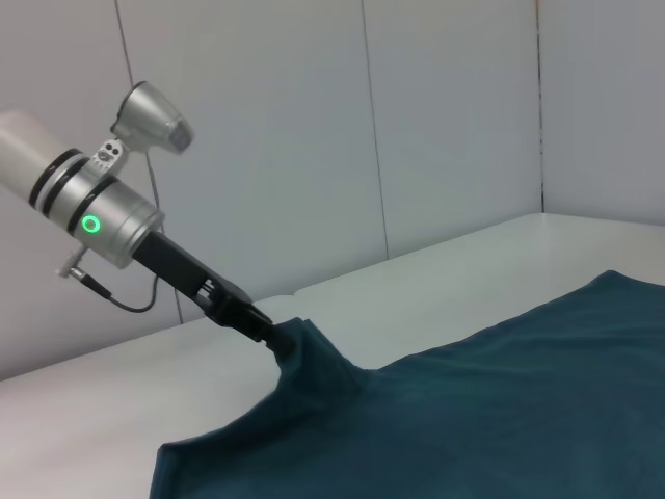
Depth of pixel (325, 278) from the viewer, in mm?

1000 millimetres

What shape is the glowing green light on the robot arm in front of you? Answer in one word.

Ring

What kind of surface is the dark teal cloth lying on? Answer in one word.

Table

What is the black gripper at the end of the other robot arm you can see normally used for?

It is used for grasping and holding objects.

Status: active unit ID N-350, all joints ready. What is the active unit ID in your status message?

N-350

